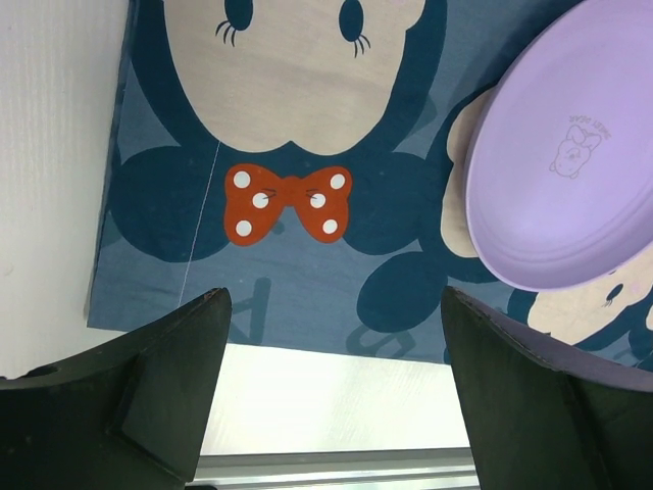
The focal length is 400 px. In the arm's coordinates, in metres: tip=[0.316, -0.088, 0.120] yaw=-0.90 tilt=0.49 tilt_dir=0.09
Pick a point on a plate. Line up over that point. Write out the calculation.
Plate: pixel (558, 178)
Going straight down, the gripper lands at: (286, 203)
Offset right in the image ≈ 0.189 m
Offset up in the image ≈ 0.000 m
Image right, in the arm's axes = (cos(yaw), sin(yaw)) = (cos(-0.90), sin(-0.90)) = (0.622, -0.783)
Image up, in the arm's axes = (-sin(yaw), cos(yaw)) = (0.783, 0.622)
Move = offset right × image right + offset up × image up = 0.189 × (0.622, -0.783) + 0.000 × (0.783, 0.622) = (0.118, -0.148) m
Target = tip + move = (0.316, -0.088) + (0.118, -0.148) = (0.434, -0.236) m
Length of the move = √(0.118² + (-0.148)²) = 0.189 m
Lined up to begin with (within 0.02 m)? 0.189 ≥ 0.02, so no
